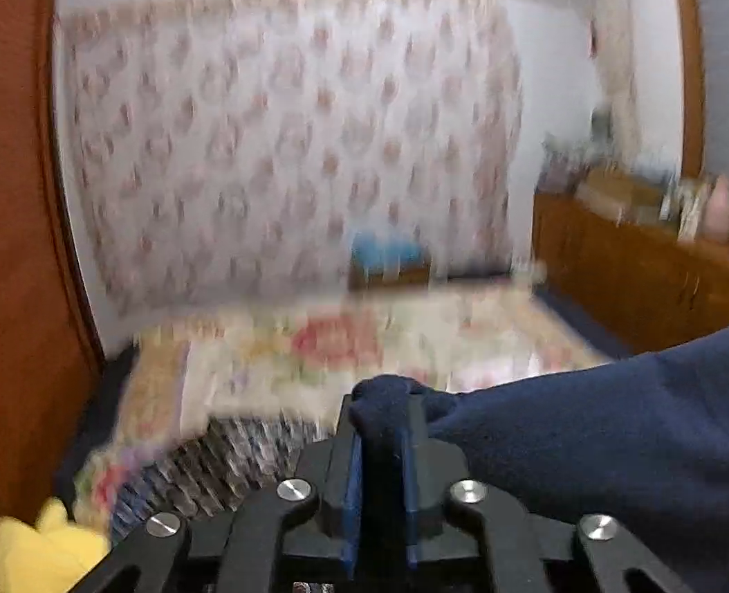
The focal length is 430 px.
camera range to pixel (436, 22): 66.6 inches.
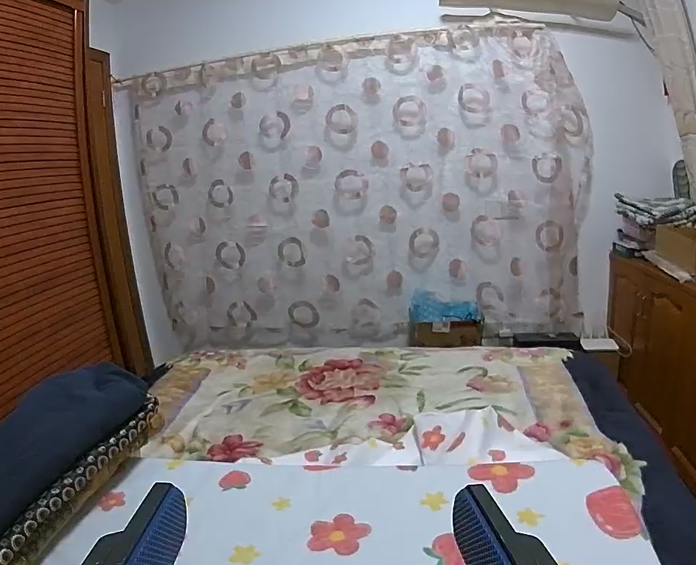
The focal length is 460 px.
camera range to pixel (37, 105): 39.6 inches.
